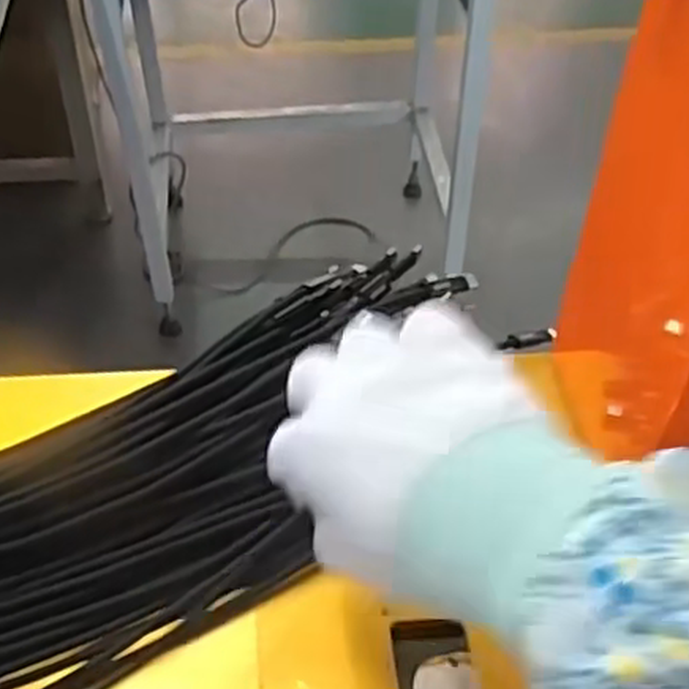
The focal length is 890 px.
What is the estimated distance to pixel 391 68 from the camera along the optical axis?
242.3 centimetres

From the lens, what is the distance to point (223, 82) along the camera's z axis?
8.041ft

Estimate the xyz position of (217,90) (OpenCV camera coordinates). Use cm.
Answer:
(-33.7, -64.4, 246.6)

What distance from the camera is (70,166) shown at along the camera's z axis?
172.8 centimetres

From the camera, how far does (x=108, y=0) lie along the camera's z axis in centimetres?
119.3

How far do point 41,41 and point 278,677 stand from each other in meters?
1.464

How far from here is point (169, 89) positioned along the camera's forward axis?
8.124 ft

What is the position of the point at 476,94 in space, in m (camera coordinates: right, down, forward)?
(0.182, -0.337, 1.317)

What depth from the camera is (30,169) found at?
1697mm

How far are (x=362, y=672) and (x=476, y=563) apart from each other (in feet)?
0.428

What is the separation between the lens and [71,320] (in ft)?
6.051

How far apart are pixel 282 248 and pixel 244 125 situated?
0.791 ft

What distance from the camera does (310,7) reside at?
234.8 centimetres

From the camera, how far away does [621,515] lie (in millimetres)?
212

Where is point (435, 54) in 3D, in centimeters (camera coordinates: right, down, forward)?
(15.8, -49.6, 167.7)
